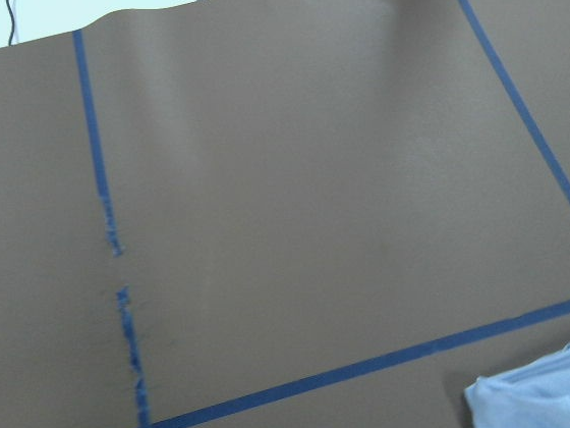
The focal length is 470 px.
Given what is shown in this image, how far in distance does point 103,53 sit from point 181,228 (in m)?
0.213

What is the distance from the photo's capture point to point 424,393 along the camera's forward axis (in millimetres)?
360

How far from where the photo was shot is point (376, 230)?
409mm

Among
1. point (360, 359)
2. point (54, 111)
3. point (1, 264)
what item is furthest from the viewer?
point (54, 111)

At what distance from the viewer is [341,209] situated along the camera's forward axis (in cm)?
41.7

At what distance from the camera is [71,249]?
41.1cm

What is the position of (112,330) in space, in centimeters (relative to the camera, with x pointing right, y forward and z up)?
(-14.1, 38.6, -9.5)

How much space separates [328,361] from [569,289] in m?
0.205

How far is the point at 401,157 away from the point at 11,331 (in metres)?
0.366

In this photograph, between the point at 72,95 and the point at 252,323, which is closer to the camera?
the point at 252,323

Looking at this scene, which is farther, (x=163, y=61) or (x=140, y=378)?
(x=163, y=61)

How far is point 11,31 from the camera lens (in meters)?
0.634

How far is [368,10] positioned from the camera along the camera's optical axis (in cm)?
49.3

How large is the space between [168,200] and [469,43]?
0.335 metres

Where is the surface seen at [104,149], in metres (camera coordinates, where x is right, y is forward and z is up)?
(-0.170, 0.445, 0.061)

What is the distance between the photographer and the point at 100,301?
395 millimetres

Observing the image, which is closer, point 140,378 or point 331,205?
point 140,378

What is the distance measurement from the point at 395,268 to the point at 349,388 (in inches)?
4.08

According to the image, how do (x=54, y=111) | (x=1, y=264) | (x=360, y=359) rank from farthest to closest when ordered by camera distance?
(x=54, y=111)
(x=1, y=264)
(x=360, y=359)

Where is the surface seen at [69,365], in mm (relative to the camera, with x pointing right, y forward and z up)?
(-172, 377, -121)

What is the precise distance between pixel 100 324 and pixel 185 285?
75 mm

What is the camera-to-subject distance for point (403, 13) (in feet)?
1.611

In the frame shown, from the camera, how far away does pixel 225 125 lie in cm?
45.0
